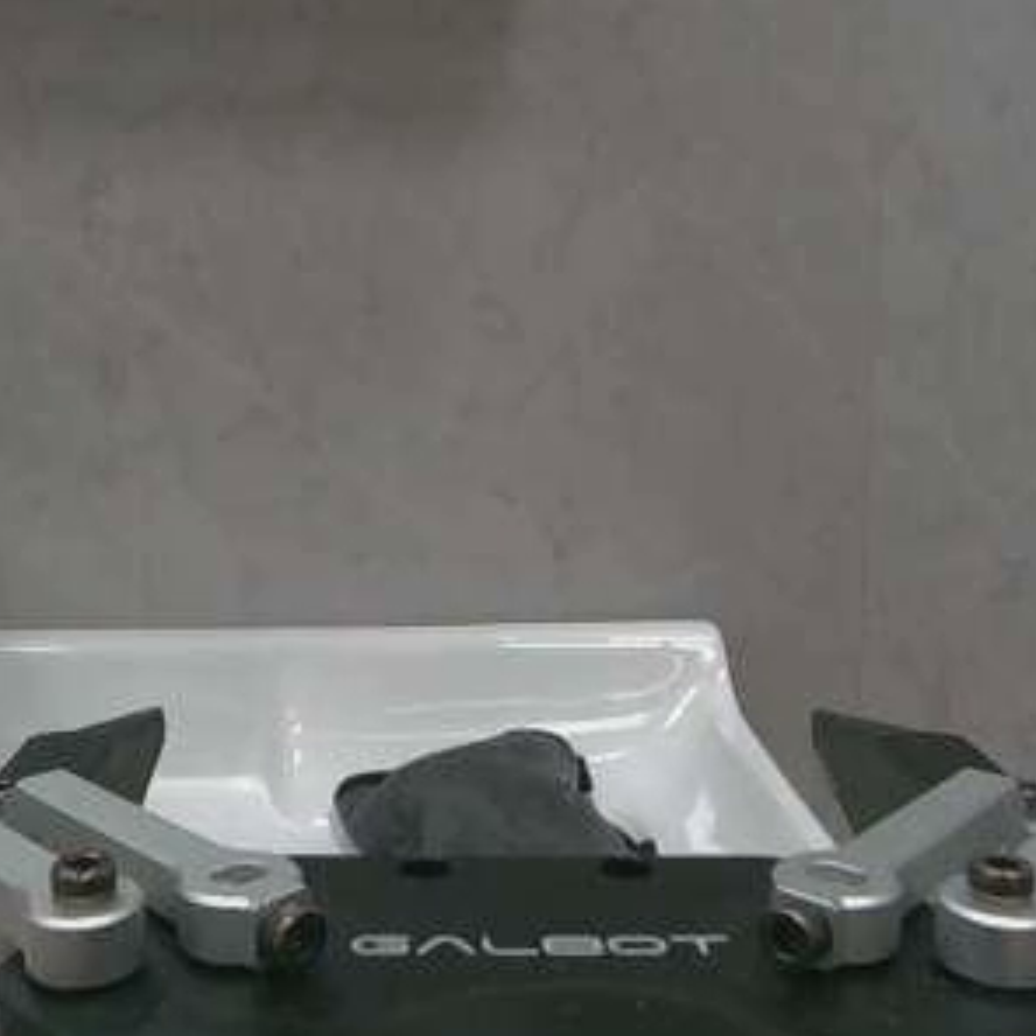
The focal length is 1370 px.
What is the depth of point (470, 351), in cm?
63.2
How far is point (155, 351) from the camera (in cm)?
62.8
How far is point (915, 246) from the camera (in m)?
0.63
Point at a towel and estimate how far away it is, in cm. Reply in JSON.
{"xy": [477, 799], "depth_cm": 52.1}
